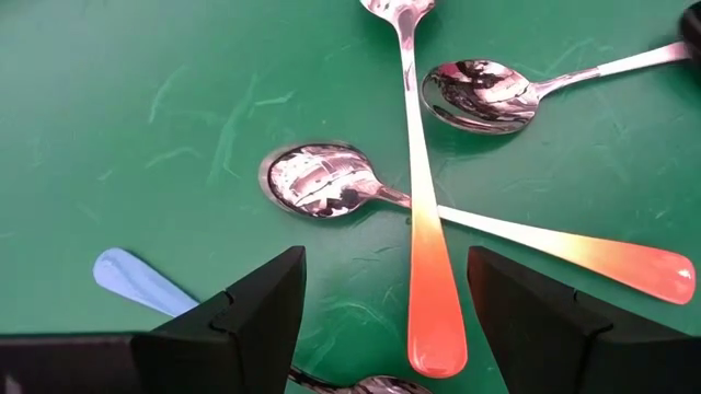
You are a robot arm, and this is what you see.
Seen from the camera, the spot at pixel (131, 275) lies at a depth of 14.5 centimeters.
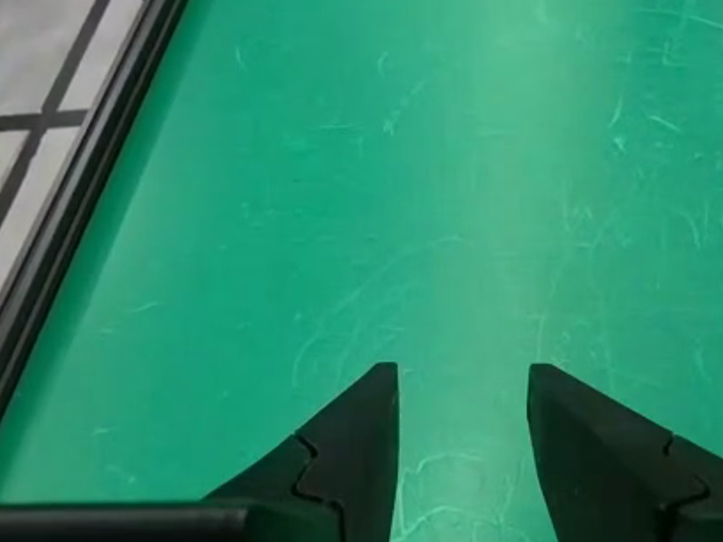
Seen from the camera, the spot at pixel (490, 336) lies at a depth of 24.5 centimeters.
